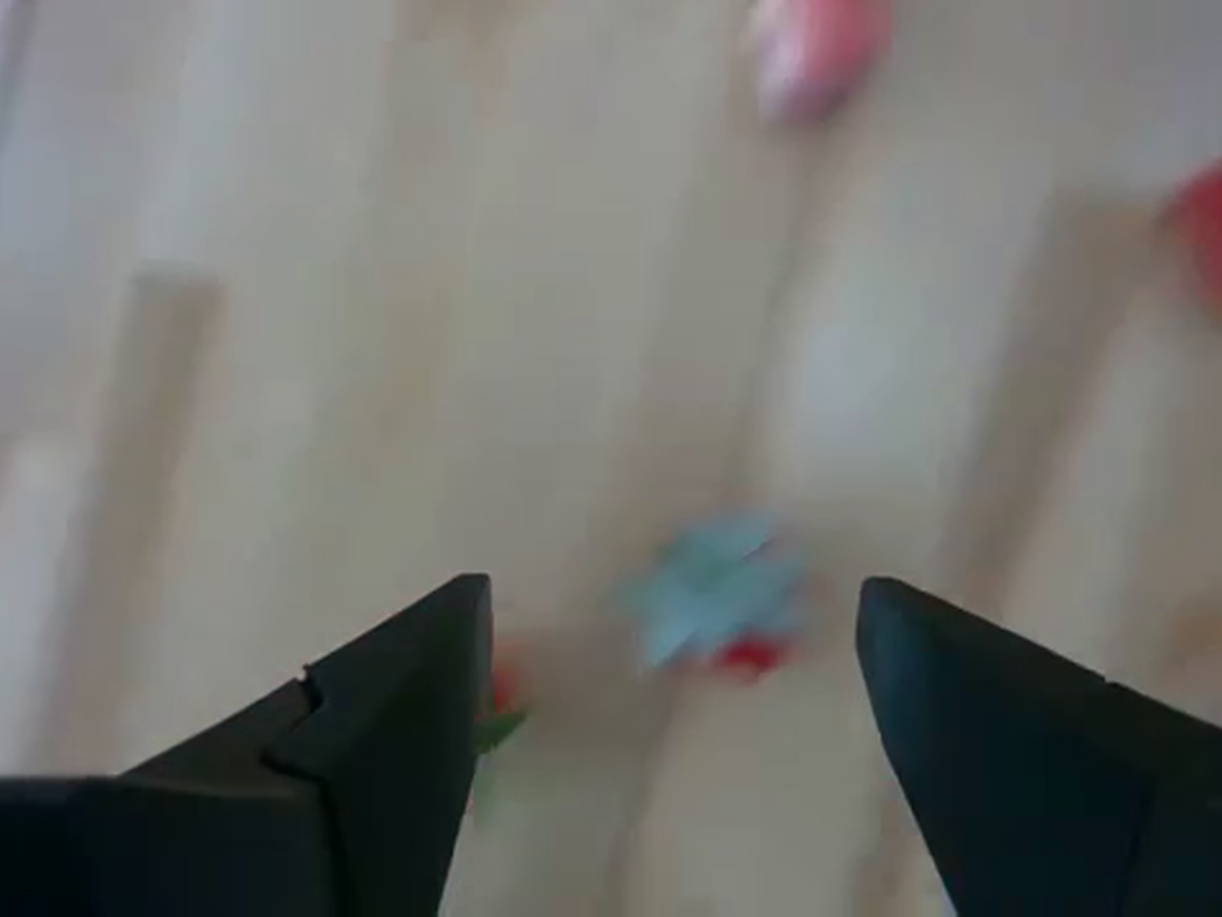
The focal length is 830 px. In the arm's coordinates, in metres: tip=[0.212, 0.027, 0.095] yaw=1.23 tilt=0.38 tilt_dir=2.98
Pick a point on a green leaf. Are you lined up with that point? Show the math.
Green leaf: pixel (711, 604)
Going straight down, the gripper lands at: (672, 552)
Gap right in the image: about 0.010 m
Gap up in the image: about -0.013 m
Image right, in the arm's axes = (cos(yaw), sin(yaw)) = (cos(1.23), sin(1.23)) = (0.334, 0.942)
Image up, in the arm's axes = (-sin(yaw), cos(yaw)) = (-0.942, 0.334)
Move = gap right * image right + gap up * image up = 0.010 * (0.334, 0.942) + (-0.013) * (-0.942, 0.334) = (0.016, 0.005) m
Goal = tip + move = (0.212, 0.027) + (0.016, 0.005) = (0.228, 0.032) m
Distance to move = sqrt(0.016^2 + 0.005^2) = 0.017 m
Lined up (within 0.02 m)? 0.017 < 0.02, so yes
